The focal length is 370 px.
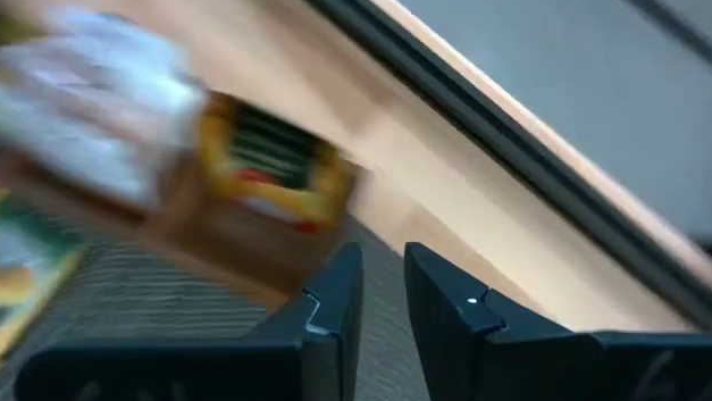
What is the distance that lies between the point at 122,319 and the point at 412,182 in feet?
0.629

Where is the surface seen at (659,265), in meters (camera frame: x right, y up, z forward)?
(0.184, -0.039, 0.224)

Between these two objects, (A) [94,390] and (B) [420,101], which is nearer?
(A) [94,390]

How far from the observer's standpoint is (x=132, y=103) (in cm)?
16.2

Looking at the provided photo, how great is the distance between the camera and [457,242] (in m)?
0.232

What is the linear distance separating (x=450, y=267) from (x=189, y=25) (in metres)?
0.237

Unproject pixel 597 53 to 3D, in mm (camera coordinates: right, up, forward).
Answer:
(505, 306, 767)

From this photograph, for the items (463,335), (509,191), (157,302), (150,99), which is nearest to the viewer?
(463,335)

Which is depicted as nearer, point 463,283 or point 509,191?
point 463,283

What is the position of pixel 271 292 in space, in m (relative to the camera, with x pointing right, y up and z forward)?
(-0.049, -0.054, 0.217)

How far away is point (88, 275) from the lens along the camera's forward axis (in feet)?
0.707

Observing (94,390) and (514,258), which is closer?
(94,390)

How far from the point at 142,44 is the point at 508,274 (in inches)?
9.19

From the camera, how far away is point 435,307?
0.080 m

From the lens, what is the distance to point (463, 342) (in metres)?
0.067

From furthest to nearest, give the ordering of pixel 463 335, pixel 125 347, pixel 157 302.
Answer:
pixel 157 302 → pixel 463 335 → pixel 125 347

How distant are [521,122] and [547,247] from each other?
81mm

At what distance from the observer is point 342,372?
63 mm

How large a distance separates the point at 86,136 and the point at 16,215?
0.099m

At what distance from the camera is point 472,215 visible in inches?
9.25

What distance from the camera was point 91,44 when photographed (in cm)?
15.9

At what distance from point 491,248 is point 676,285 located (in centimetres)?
11.2

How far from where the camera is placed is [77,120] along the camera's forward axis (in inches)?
6.39
